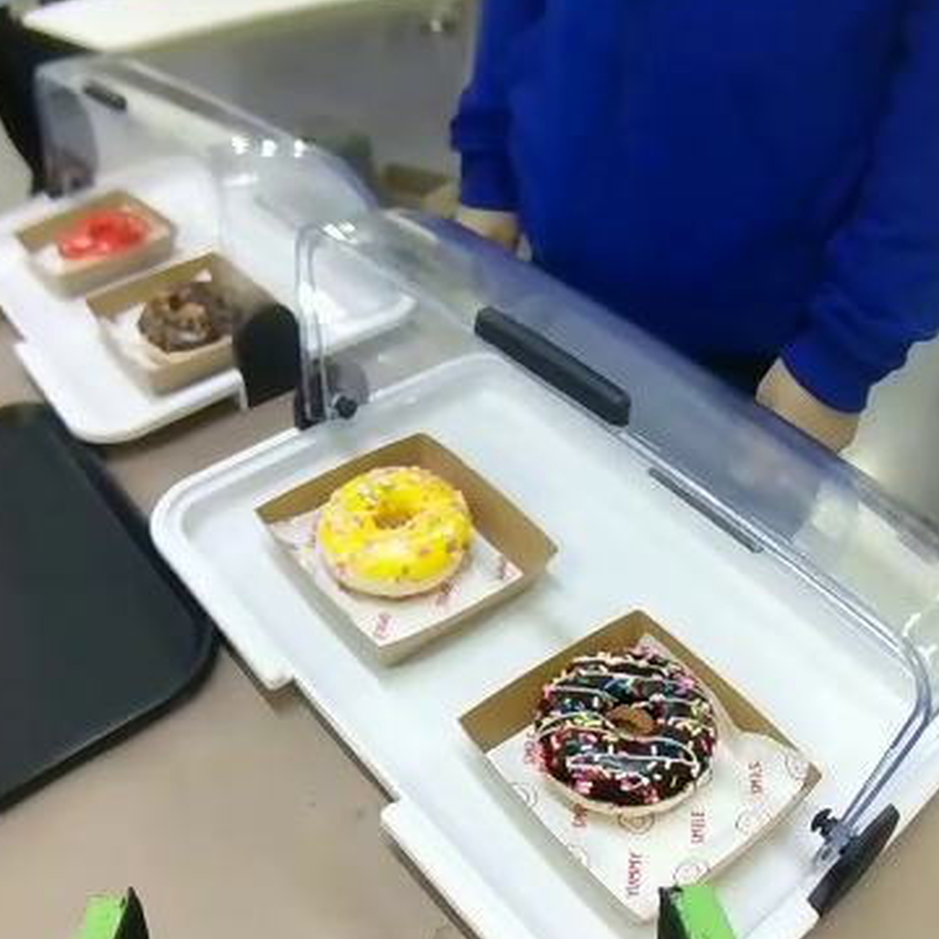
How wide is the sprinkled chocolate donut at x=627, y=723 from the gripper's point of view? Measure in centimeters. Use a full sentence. The true width of the sprinkled chocolate donut at x=627, y=723 is 9.1cm.
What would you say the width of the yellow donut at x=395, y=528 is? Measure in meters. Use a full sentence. The real-world width of the yellow donut at x=395, y=528 is close to 0.090m.
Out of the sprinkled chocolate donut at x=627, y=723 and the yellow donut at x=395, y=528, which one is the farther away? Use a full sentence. Between the sprinkled chocolate donut at x=627, y=723 and the yellow donut at x=395, y=528, the greater distance from the camera belongs to the yellow donut.
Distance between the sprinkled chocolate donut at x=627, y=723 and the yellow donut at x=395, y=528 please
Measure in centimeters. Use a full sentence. The vector from the sprinkled chocolate donut at x=627, y=723 to the yellow donut at x=395, y=528 has a length of 19.7cm.
